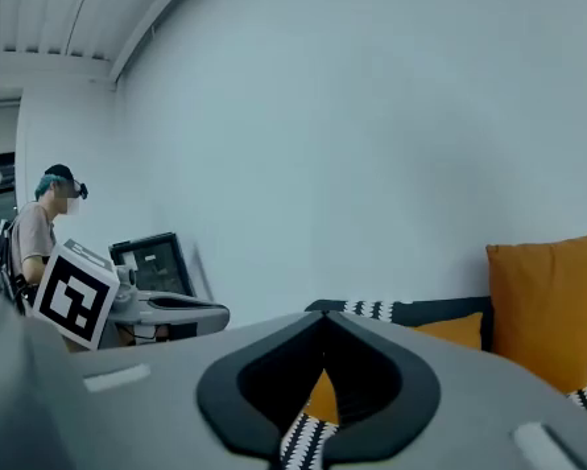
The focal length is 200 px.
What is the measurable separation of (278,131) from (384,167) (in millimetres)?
416

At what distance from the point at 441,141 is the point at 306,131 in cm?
44.3

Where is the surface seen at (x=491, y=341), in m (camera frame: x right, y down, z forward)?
(0.543, 0.322, 0.363)

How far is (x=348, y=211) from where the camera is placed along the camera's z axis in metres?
0.646

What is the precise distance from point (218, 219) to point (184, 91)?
2.542 ft

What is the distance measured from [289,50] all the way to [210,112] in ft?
1.590

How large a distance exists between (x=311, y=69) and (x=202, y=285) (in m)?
1.339

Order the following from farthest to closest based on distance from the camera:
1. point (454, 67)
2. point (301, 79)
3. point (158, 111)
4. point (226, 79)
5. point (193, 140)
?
1. point (158, 111)
2. point (193, 140)
3. point (226, 79)
4. point (301, 79)
5. point (454, 67)

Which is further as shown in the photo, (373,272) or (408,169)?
(373,272)

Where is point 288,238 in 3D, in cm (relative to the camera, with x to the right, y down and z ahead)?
(-2.2, 1.3, 81.2)

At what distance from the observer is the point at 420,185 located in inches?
19.73

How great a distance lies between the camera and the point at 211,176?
0.959 m

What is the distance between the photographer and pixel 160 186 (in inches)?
50.06

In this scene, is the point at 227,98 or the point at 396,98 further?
the point at 227,98

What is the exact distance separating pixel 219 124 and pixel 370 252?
2.848ft

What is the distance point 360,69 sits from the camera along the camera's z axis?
489mm

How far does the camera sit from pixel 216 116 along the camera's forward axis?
85.1cm

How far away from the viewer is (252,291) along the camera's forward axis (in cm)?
102.8

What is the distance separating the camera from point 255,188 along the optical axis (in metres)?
0.832

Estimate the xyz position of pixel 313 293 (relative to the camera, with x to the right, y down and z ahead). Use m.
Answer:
(0.079, 0.248, 0.825)

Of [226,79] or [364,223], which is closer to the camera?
[364,223]

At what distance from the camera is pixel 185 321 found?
197 mm

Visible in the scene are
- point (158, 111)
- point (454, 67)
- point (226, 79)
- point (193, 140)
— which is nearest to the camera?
point (454, 67)
